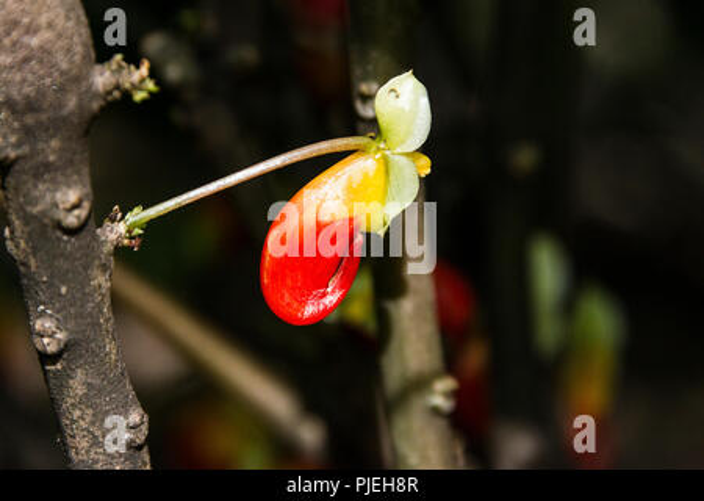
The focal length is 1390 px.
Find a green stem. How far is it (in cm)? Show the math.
Position in the image: (251, 174)
Edge pixels: (125, 221), (373, 140)
Span in pixels = √((373 - 125)² + (221 - 140)²) = 261 px
Actual span ≈ 3.2 cm
Distance from the camera = focal length · actual span / span in pixels = 1390 · 3.2 / 261 = 17.0 cm
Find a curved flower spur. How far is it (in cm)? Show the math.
Position in the image: (329, 204)
Edge pixels: (260, 270), (429, 122)
Span in pixels = √((429 - 260)² + (270 - 122)²) = 225 px
Actual span ≈ 2.9 cm
Distance from the camera = focal length · actual span / span in pixels = 1390 · 2.9 / 225 = 17.9 cm
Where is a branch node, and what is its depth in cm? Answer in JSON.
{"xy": [122, 80], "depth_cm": 16.5}
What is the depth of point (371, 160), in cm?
18.0
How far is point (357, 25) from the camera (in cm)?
19.2
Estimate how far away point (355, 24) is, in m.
0.193
